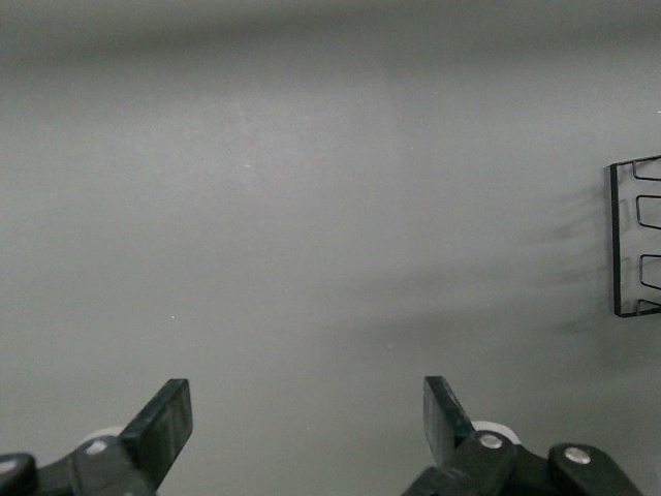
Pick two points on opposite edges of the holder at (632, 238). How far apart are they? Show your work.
Physical span ~ 22.9 cm
Edge pixels: (633, 160), (633, 315)
Span in the image = 315 - 160 = 155 px
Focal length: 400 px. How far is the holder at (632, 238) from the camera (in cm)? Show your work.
Distance from the camera = focal length * physical span / span in the image = 400 * 22.9 / 155 = 59.1 cm
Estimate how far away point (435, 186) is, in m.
0.57
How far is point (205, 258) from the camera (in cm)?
58.6
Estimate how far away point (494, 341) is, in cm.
60.4
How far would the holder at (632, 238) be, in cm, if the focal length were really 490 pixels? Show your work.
Distance from the camera = focal length * physical span / span in the image = 490 * 22.9 / 155 = 72.4 cm
